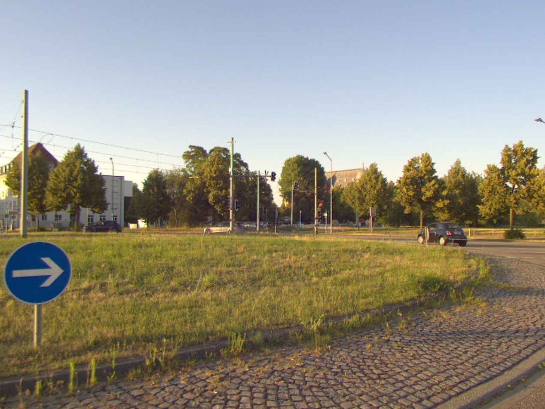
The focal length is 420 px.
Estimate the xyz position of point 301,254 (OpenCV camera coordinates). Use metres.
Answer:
(0.82, 1.39, 12.27)

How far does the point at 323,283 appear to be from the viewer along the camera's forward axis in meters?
7.60

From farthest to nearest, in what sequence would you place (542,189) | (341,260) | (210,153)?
(210,153) > (542,189) > (341,260)

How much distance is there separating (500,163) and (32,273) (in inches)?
1774

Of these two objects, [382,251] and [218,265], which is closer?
[218,265]

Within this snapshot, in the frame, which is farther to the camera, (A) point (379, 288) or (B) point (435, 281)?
(B) point (435, 281)

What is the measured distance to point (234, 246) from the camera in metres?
14.6

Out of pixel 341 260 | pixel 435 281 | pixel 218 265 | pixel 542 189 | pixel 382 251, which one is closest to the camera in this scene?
pixel 435 281

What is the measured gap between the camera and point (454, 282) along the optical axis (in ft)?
26.8

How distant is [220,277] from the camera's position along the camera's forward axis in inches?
317

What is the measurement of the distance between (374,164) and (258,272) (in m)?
57.5

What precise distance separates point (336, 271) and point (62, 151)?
201 feet

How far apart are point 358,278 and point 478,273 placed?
334 centimetres

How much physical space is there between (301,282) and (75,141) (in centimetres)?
6156

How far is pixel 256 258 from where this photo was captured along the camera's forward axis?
1127 cm

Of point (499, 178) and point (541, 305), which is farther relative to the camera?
point (499, 178)

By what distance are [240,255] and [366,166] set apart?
54.6m

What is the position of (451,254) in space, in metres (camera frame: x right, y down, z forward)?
(5.72, 1.54, 13.68)

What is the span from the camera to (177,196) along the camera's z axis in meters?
75.1

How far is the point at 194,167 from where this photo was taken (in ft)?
213

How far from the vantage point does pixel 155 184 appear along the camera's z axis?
70.9 metres

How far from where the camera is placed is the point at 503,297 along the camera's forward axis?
24.4 feet

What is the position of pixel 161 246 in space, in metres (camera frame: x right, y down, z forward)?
(-3.63, 1.31, 13.73)
